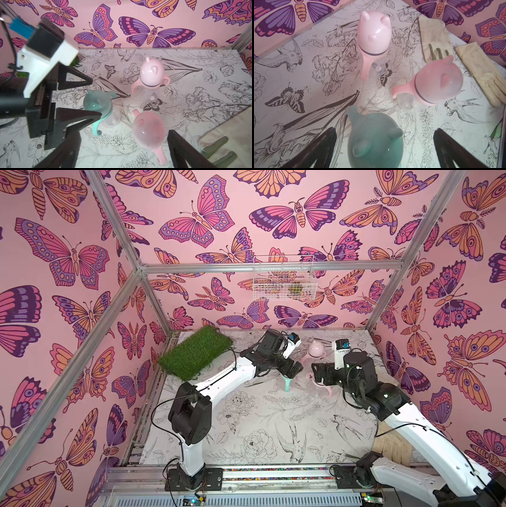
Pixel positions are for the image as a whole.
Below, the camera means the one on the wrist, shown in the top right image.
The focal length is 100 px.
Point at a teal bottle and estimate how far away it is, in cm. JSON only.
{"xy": [374, 141], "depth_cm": 9.7}
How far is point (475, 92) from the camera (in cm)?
36.4
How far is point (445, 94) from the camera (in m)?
0.150
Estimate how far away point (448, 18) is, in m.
0.466
